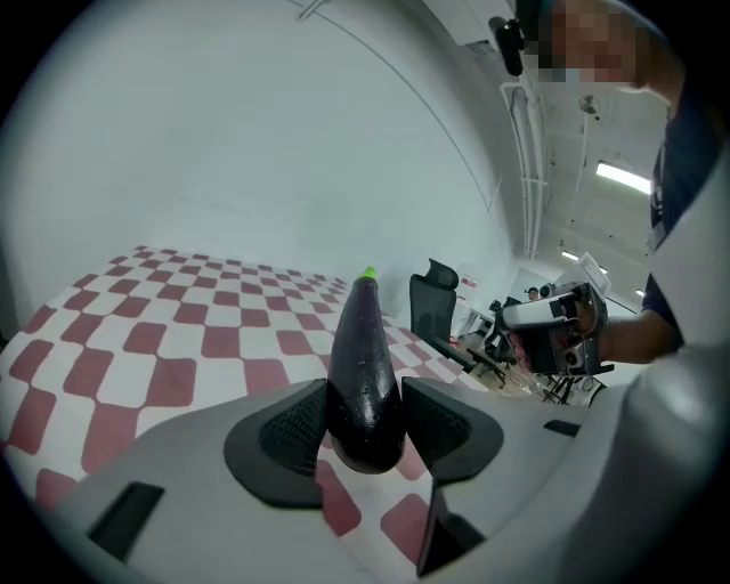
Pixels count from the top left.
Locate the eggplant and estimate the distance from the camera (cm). [365, 366], 10 centimeters
